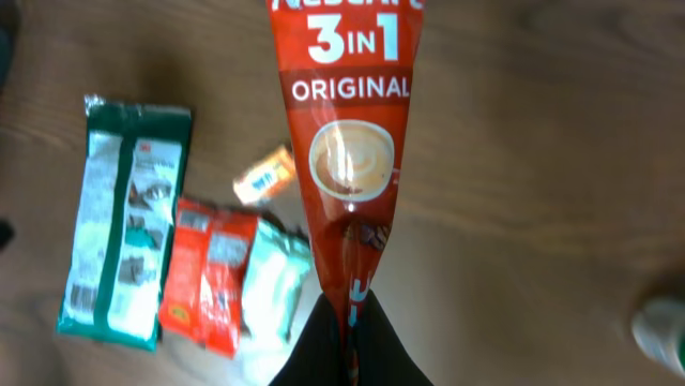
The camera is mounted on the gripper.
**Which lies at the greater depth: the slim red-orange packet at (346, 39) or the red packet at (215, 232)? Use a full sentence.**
Depth comparison of the slim red-orange packet at (346, 39) and the red packet at (215, 232): the farther is the red packet.

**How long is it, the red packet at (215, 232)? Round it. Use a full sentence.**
Lengthwise, the red packet at (215, 232) comes in at around 16 cm.

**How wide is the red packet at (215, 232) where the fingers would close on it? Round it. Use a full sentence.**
The physical width of the red packet at (215, 232) comes out to 9 cm.

